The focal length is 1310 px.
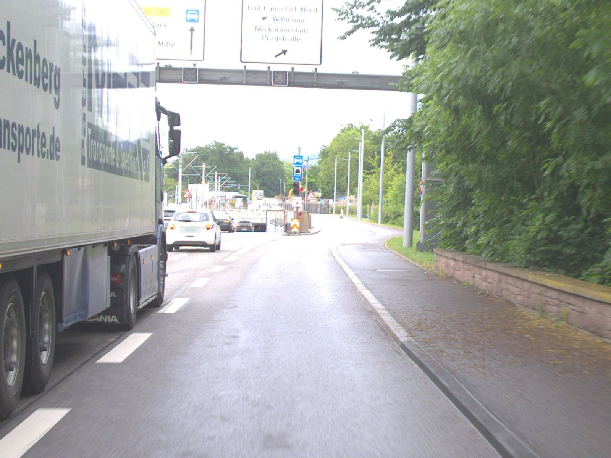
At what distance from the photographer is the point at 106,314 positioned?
13179 millimetres

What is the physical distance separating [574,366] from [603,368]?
0.26m

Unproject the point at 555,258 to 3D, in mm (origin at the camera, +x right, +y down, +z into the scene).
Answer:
(3625, 431, 18968)

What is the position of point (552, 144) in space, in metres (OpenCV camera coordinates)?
(3.86, -1.32, 20.48)

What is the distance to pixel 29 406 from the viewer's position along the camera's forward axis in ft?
31.9

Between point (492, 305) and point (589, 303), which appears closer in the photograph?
point (589, 303)

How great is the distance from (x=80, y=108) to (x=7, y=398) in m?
3.19

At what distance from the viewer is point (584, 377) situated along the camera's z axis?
1131 cm

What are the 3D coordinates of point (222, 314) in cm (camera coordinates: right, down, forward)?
(-118, 120, 1848)

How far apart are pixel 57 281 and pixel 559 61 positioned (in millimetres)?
9214

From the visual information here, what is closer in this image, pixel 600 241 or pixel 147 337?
pixel 147 337

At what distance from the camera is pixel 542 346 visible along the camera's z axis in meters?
13.8

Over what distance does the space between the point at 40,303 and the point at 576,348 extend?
598 cm

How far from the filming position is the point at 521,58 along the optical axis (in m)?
19.3

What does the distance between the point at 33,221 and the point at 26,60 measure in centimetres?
112

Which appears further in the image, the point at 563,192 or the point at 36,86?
the point at 563,192

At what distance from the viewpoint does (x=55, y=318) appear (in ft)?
34.5

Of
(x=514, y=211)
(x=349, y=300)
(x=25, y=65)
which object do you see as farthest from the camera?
(x=514, y=211)

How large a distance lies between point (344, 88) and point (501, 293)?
21964 millimetres

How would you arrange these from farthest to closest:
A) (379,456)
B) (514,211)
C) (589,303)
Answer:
(514,211)
(589,303)
(379,456)

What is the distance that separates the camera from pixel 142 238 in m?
15.6

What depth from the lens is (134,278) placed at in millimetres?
15531

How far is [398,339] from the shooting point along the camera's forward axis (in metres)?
15.4
